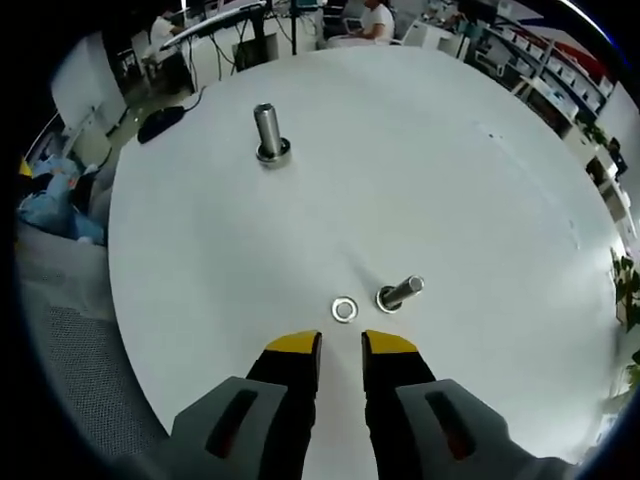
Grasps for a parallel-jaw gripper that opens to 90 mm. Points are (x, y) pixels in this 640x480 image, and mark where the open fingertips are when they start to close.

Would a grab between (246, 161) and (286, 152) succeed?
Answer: No

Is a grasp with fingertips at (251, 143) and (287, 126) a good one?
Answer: Yes

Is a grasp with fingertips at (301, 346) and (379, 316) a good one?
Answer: No

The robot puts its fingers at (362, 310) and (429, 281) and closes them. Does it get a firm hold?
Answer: Yes

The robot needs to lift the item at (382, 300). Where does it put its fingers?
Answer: [[386, 273], [410, 316]]

